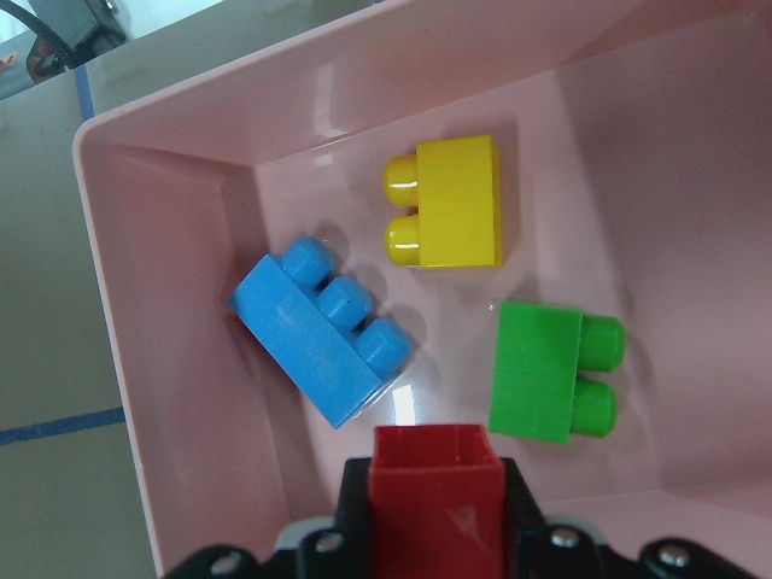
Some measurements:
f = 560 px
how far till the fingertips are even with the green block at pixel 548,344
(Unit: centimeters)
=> The approach depth from the fingertips to the green block at pixel 548,344 is about 10.2 cm.
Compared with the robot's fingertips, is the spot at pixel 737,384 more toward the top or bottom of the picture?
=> The spot at pixel 737,384 is nearer the top of the picture than the robot's fingertips.
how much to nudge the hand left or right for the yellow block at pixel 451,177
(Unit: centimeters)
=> The horizontal offset in the image from the tool tip to the yellow block at pixel 451,177 is 1.8 cm to the right.
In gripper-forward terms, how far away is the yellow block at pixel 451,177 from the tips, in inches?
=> The along-axis distance from the fingertips to the yellow block at pixel 451,177 works out to 4.8 in.
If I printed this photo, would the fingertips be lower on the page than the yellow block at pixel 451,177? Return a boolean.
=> True.
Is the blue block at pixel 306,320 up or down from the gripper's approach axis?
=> In gripper coordinates, pointing straight at the blue block at pixel 306,320 requires the gripper to move up.
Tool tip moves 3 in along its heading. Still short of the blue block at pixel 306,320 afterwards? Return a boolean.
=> True
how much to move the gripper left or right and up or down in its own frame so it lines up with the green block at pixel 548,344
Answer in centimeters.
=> The in-plane displacement from the gripper axis to the green block at pixel 548,344 amounts to 6.2 cm to the right and 2.4 cm up.
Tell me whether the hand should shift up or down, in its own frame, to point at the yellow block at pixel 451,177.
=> For pointing at the yellow block at pixel 451,177, the required vertical shift in the gripper frame is up.
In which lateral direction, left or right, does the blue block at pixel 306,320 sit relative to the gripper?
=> The blue block at pixel 306,320 lies to the gripper's left.
